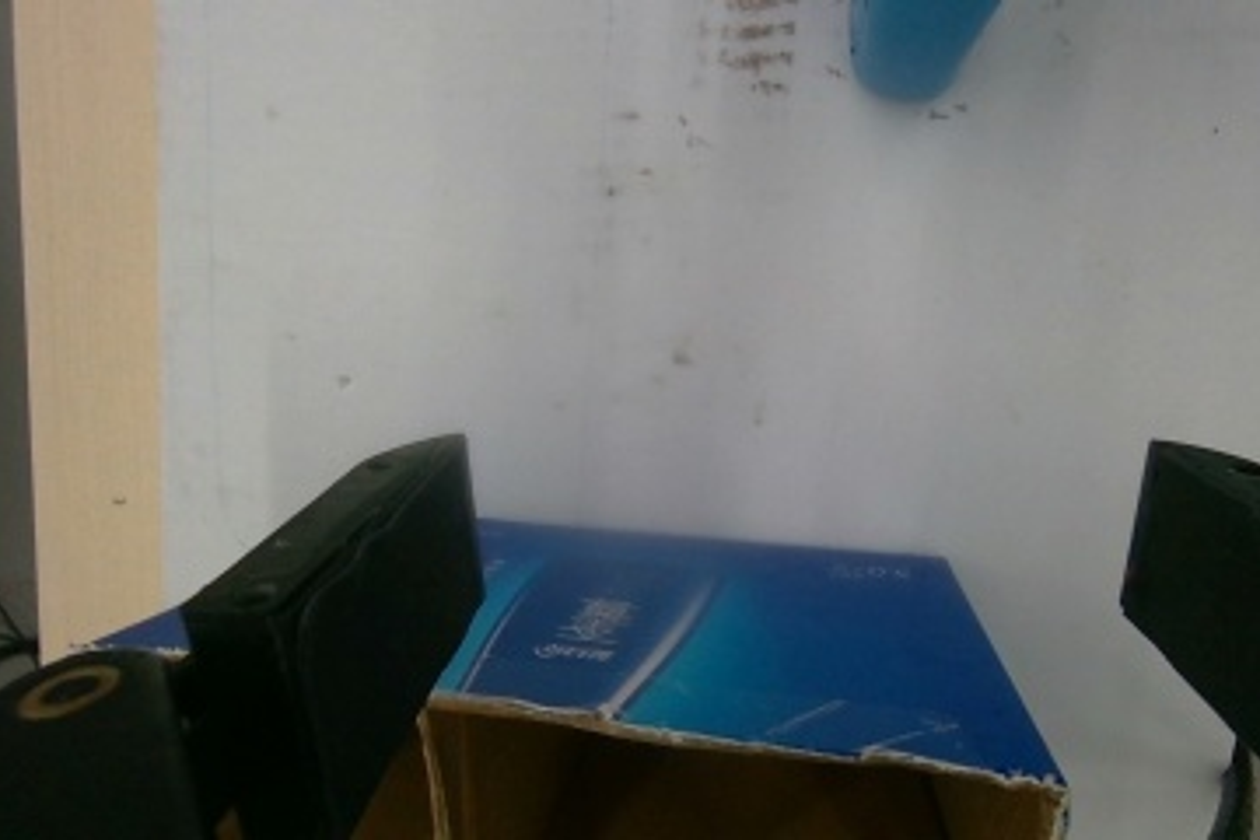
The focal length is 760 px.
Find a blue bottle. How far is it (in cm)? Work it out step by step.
Location: (908, 40)
Endpoints: (852, 50), (967, 50)
Size in the image = 967 - 852 = 115 px
Physical size ≈ 4.2 cm
Distance = focal length × physical size / size in the image = 760 × 4.2 / 115 = 27.8 cm
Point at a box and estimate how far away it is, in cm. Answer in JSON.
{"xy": [701, 687], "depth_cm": 19.7}
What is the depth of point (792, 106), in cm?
30.9
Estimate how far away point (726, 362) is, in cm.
32.4
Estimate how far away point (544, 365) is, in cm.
33.3
